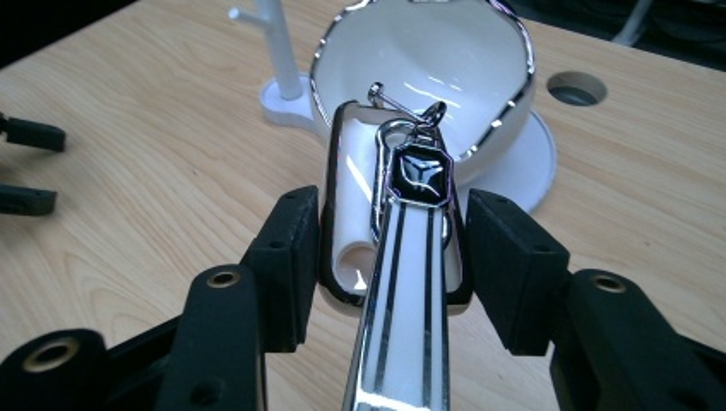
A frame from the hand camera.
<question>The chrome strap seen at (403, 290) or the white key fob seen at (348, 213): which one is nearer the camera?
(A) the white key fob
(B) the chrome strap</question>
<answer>(B)</answer>
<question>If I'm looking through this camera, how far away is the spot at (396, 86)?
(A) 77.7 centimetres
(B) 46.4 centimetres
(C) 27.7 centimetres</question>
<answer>(C)</answer>
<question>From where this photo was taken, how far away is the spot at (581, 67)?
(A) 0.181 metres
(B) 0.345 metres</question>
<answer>(B)</answer>
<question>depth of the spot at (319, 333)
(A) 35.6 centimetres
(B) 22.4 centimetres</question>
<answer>(B)</answer>
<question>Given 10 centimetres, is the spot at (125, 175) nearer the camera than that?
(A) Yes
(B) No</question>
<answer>(B)</answer>
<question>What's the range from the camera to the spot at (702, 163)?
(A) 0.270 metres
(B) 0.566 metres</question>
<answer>(A)</answer>
